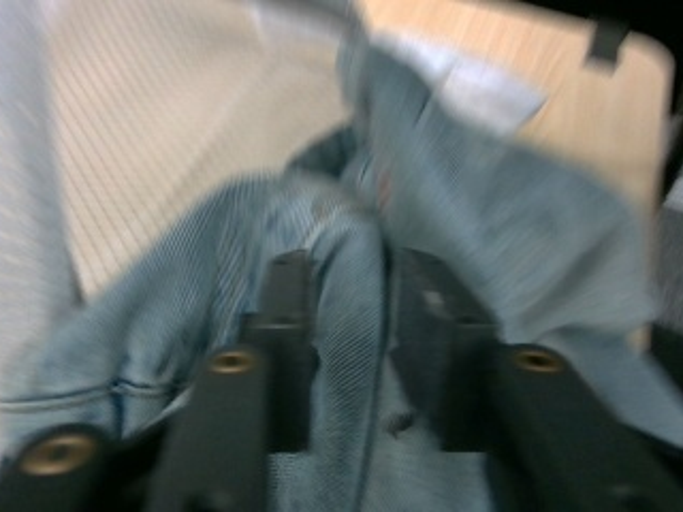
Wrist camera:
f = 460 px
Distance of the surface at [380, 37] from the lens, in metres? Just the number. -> 0.319
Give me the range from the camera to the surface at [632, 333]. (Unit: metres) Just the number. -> 0.228
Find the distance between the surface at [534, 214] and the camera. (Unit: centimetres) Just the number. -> 23.6
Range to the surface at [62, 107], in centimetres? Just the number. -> 27.3
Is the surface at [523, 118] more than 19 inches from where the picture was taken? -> No
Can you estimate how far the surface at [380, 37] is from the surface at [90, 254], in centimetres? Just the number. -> 23.3
